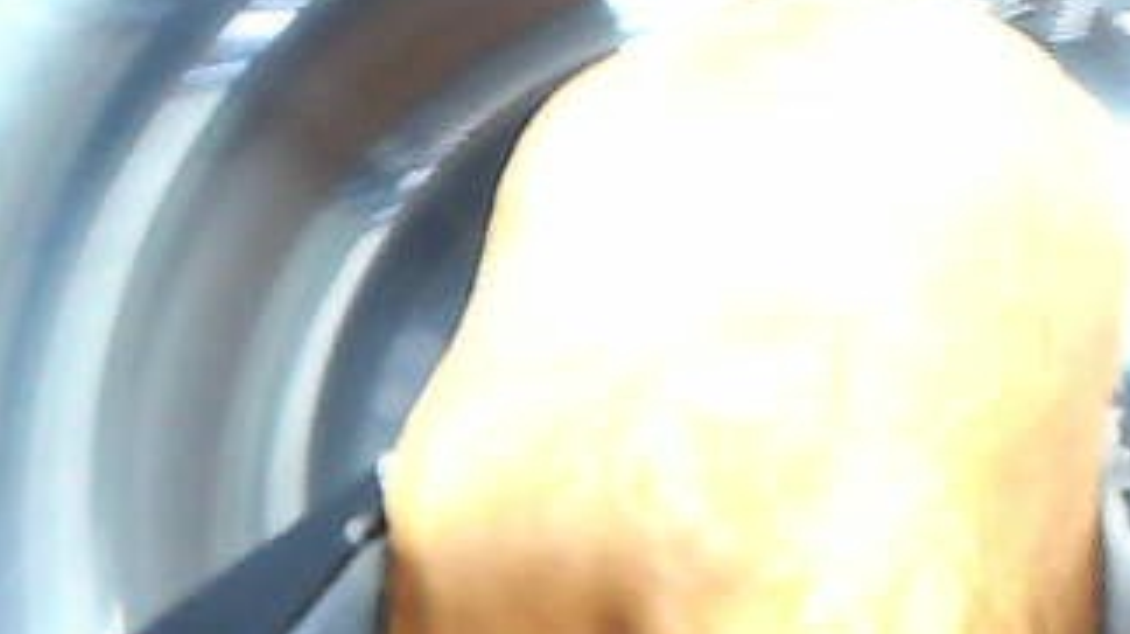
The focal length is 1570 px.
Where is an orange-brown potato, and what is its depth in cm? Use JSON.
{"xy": [746, 464], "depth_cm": 10.8}
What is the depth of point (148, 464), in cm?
24.3
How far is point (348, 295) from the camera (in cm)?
27.8
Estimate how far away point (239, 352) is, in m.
0.262
